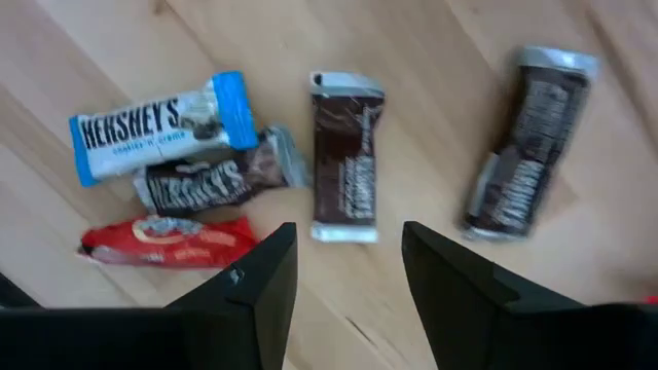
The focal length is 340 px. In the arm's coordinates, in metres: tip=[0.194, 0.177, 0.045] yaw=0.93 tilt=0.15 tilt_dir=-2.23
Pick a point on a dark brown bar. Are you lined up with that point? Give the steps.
Dark brown bar: at (346, 170)
Going straight down, the gripper lands at: (365, 191)
Gap right in the image ≈ -0.009 m
Gap up in the image ≈ 0.010 m
Image right, in the arm's axes = (cos(yaw), sin(yaw)) = (cos(0.93), sin(0.93)) = (0.598, 0.802)
Image up, in the arm's axes = (-sin(yaw), cos(yaw)) = (-0.802, 0.598)
Move = gap right × image right + gap up × image up = -0.009 × (0.598, 0.802) + 0.010 × (-0.802, 0.598) = (-0.013, -0.001) m
Goal = tip + move = (0.194, 0.177) + (-0.013, -0.001) = (0.181, 0.176) m
Distance to move = √((-0.013)² + (-0.001)²) = 0.013 m
Lined up (within 0.02 m)? 0.013 < 0.02, so yes
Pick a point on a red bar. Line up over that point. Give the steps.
Red bar: at (167, 238)
Going straight down, the gripper lands at: (365, 191)
Gap right in the image ≈ -0.089 m
Gap up in the image ≈ -0.023 m
Image right, in the arm's axes = (cos(yaw), sin(yaw)) = (cos(0.93), sin(0.93)) = (0.598, 0.802)
Image up, in the arm's axes = (-sin(yaw), cos(yaw)) = (-0.802, 0.598)
Move = gap right × image right + gap up × image up = -0.089 × (0.598, 0.802) + (-0.023) × (-0.802, 0.598) = (-0.035, -0.085) m
Goal = tip + move = (0.194, 0.177) + (-0.035, -0.085) = (0.159, 0.092) m
Distance to move = √((-0.035)² + (-0.085)²) = 0.092 m
Lined up already (within 0.02 m)? 0.092 ≥ 0.02, so no
